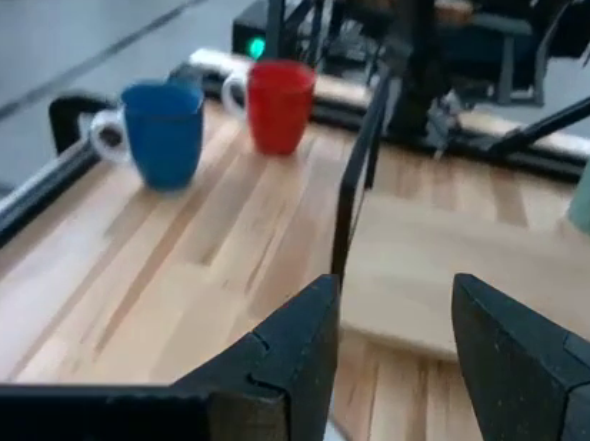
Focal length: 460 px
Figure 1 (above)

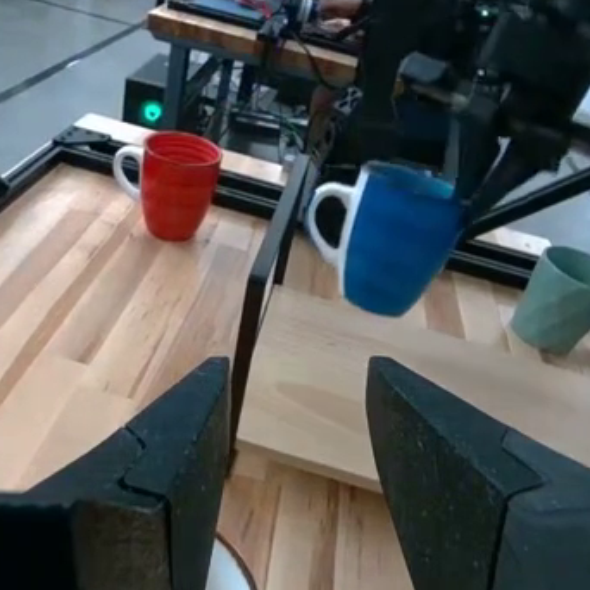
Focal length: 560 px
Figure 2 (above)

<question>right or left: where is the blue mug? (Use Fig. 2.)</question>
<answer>Right</answer>
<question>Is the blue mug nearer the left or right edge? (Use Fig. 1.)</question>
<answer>Left</answer>
